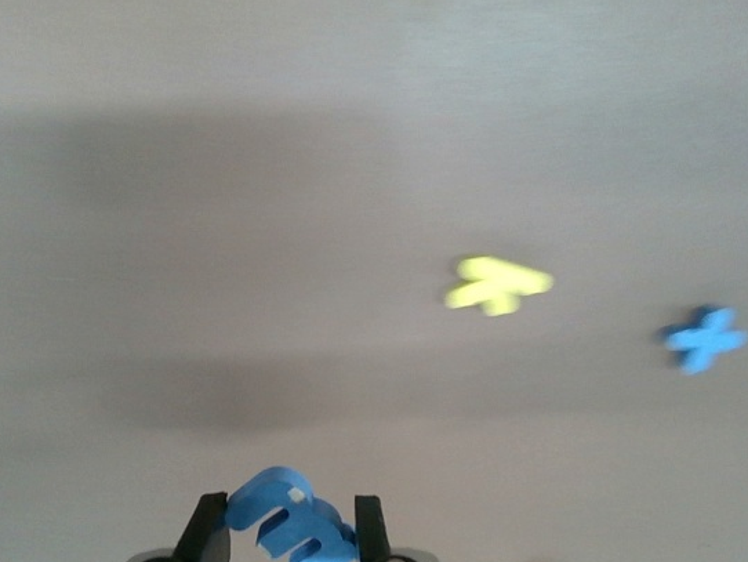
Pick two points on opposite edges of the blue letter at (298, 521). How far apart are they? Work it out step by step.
True size ≈ 2.2 cm
Endpoints: (268, 552), (322, 499)
Size in pixels = √((322 - 268)² + (552 - 499)²) = 76 px
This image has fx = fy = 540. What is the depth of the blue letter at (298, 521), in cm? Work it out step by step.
Depth = focal length · true size / size in pixels = 540 · 2.2 / 76 = 15.6 cm
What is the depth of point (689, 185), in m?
0.21
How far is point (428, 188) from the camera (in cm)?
20.8
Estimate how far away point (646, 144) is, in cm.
20.3
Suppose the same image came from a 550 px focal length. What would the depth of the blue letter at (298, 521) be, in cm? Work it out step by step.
Depth = focal length · true size / size in pixels = 550 · 2.2 / 76 = 15.9 cm
